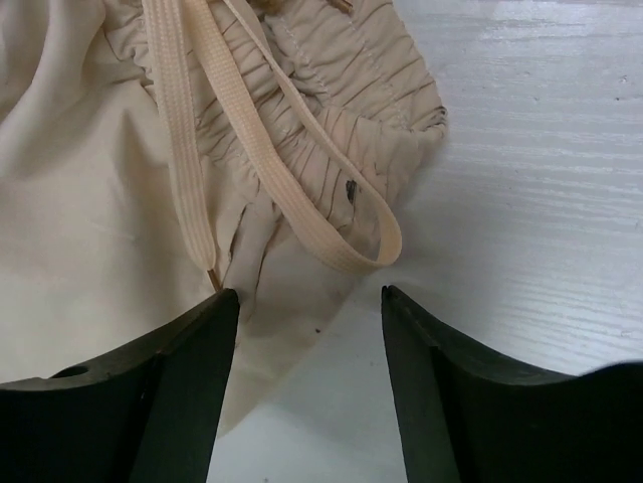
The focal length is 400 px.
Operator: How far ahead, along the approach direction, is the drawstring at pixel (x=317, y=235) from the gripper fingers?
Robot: 0.4 inches from the fingertips.
